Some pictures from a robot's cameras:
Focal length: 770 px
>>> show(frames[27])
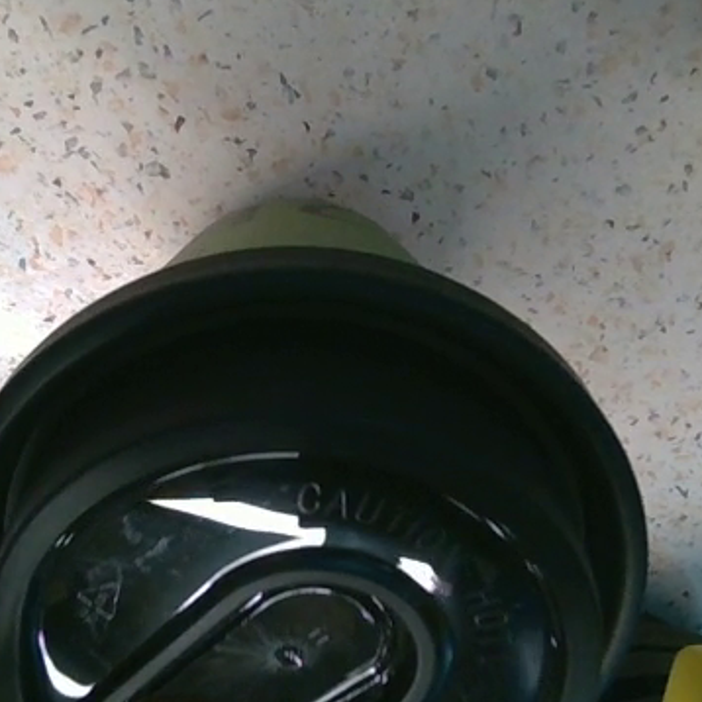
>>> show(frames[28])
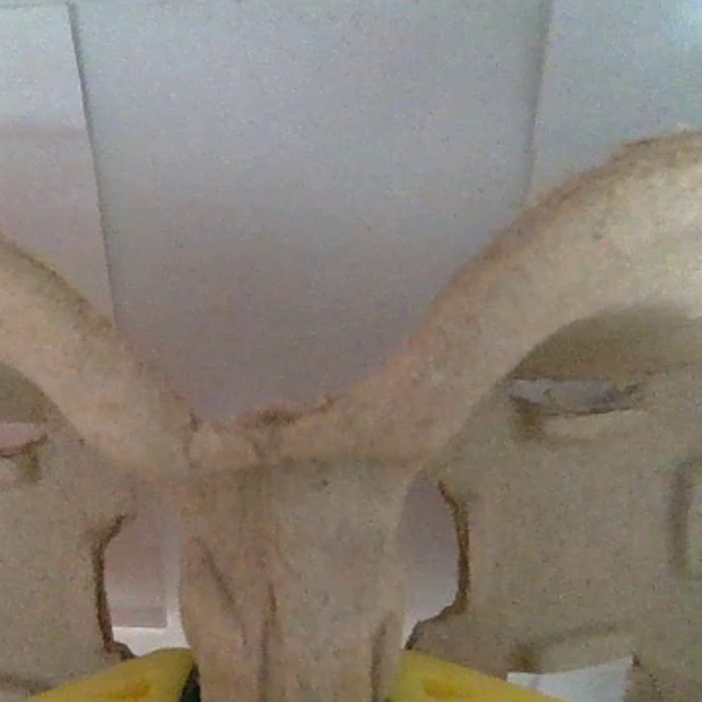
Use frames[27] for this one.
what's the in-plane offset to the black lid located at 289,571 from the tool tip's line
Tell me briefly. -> It needs 0 millimeters to the right and 20 millimeters up.
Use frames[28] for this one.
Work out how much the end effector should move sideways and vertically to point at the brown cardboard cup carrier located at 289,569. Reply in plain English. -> 0 millimeters to the right and 34 millimeters up in the tool frame.
